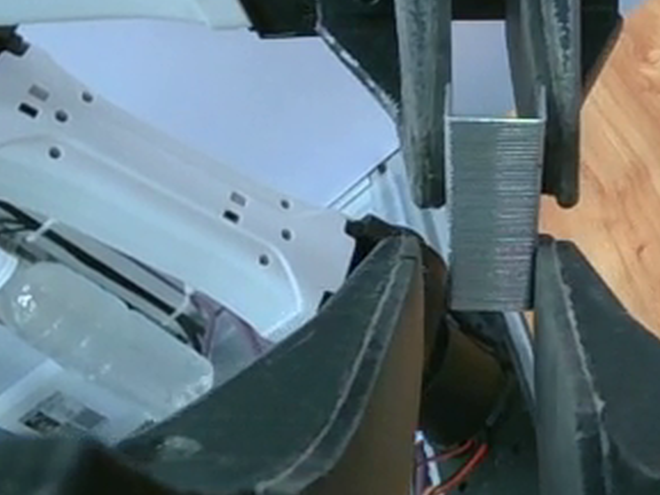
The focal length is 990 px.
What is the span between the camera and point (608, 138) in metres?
0.661

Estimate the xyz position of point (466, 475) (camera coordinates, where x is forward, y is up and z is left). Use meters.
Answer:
(0.578, -0.130, -0.081)

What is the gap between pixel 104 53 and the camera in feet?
2.592

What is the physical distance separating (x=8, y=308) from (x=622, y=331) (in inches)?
29.06

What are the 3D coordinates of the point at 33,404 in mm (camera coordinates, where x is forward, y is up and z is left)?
(889, -128, 244)

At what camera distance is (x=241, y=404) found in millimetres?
88

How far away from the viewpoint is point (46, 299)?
2.599ft

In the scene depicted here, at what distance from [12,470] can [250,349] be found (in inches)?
31.86

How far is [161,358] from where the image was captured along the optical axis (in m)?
0.844

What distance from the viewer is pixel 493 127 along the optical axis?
0.125 m

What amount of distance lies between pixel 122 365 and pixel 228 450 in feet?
2.545

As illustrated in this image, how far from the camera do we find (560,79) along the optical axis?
0.126 metres

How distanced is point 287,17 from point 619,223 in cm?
35.5

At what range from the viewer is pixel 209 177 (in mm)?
498

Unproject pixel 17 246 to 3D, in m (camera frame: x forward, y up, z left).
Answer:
(0.819, 0.004, 0.241)

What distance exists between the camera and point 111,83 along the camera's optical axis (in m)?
0.806
